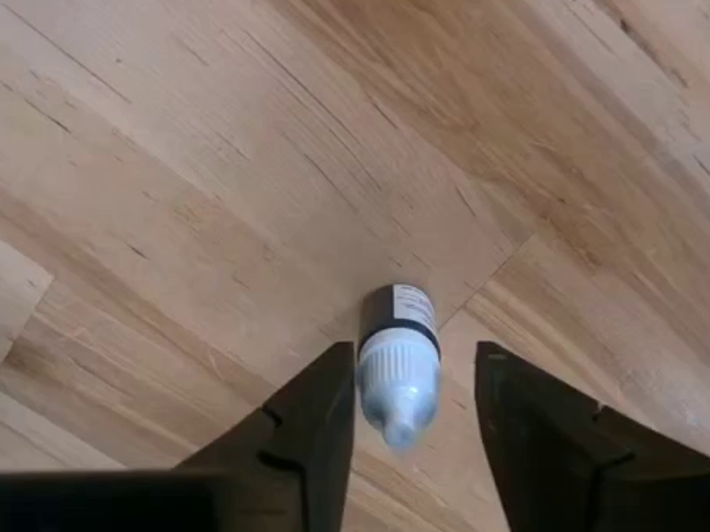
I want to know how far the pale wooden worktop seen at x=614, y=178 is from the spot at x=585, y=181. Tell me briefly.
It comes to 0.7cm.
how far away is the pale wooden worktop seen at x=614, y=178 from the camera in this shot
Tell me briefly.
Its depth is about 11.8cm.
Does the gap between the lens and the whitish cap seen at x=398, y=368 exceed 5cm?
Yes
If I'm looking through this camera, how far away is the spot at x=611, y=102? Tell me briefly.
11.2cm, roughly.
